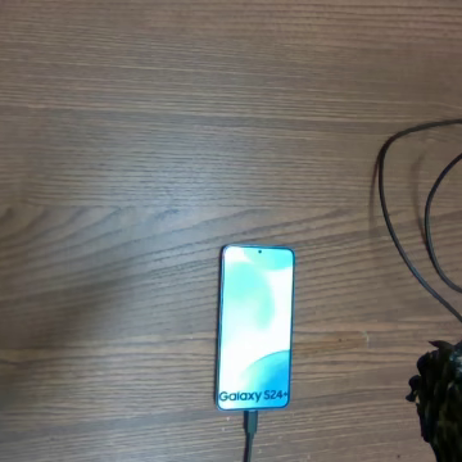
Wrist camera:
Q: I need to line up with the phone at (253, 367). How far sideways? Tell me briefly.
A: 5.8 centimeters right to line up with the phone at (253, 367).
Q: How far forward until the jaws are level with the phone at (253, 367)? Tell me briefly.
A: About 23.3 centimeters, forward only.
